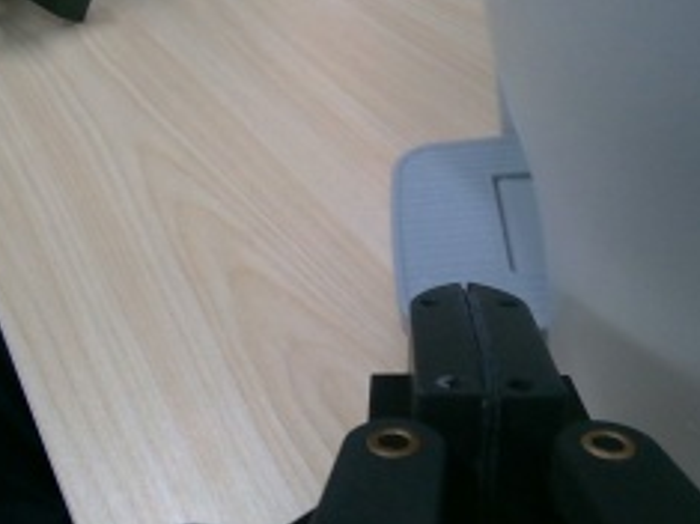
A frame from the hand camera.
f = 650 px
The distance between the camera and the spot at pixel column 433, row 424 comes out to 7.6 cm.
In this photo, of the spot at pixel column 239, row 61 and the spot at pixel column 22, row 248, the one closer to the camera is the spot at pixel column 22, row 248.
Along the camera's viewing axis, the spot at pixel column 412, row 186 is 17.3 cm out.
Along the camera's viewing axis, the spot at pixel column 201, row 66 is 29.3 cm out.
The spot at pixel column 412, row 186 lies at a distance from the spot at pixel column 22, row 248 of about 14.3 cm.
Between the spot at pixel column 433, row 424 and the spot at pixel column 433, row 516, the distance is 1.8 cm.
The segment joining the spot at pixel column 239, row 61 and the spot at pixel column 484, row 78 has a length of 10.9 cm.
